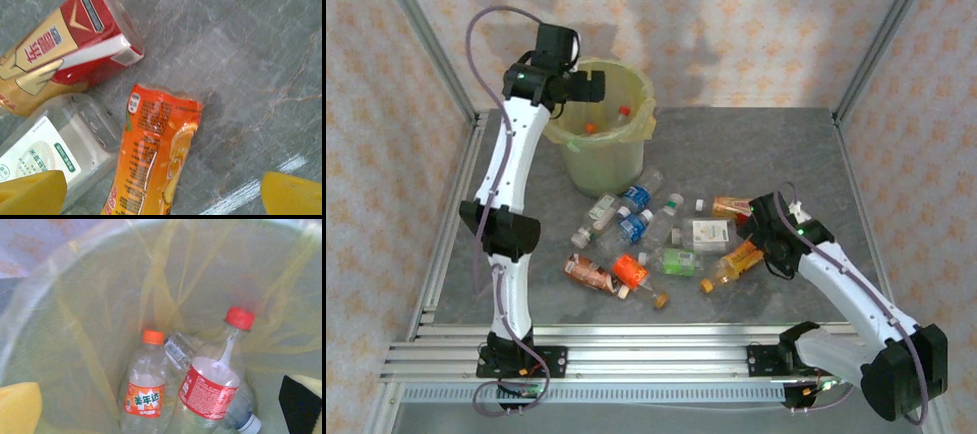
Question: How far left/right, up/down and in/out from the fingertips is the orange-labelled bottle near (145, 397)?
Answer: Left: 1.8 cm, down: 18.2 cm, forward: 15.9 cm.

Question: Left or right: where is the loose liner near (86, 310) relative to the jaws?
Answer: Left.

Question: Check the distance from my fingertips to the red-labelled bottle near (211, 386).
Answer: Approx. 19.4 cm.

Question: How far should the end effector advance along its axis to be level with the loose liner near (86, 310)?
Answer: Approx. 10.6 cm.

